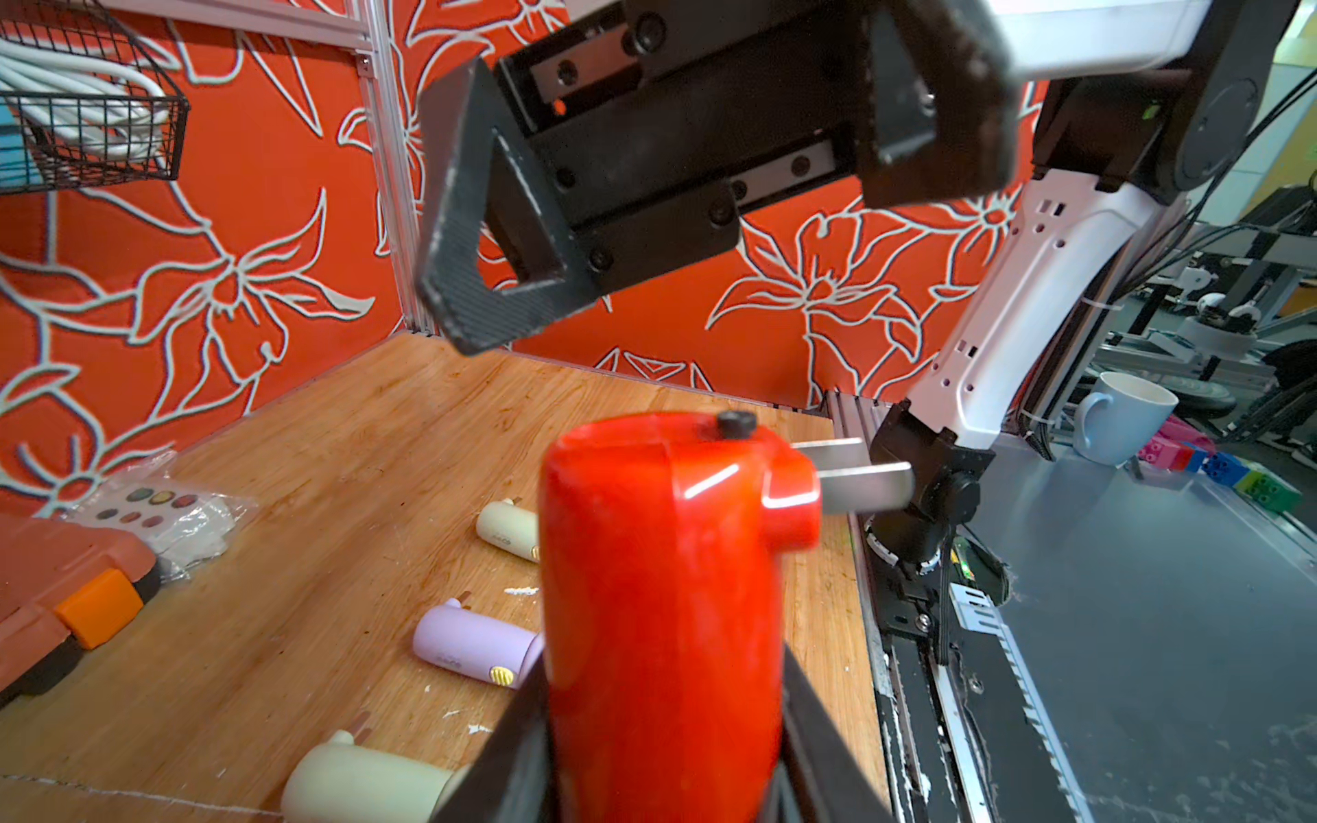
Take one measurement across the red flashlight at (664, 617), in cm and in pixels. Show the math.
Real size ≈ 3.3 cm
Edge pixels: (543, 617), (782, 617)
Apparent size = 782 − 543 = 239 px
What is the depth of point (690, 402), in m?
0.679
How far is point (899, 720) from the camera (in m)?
0.341
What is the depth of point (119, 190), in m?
0.439
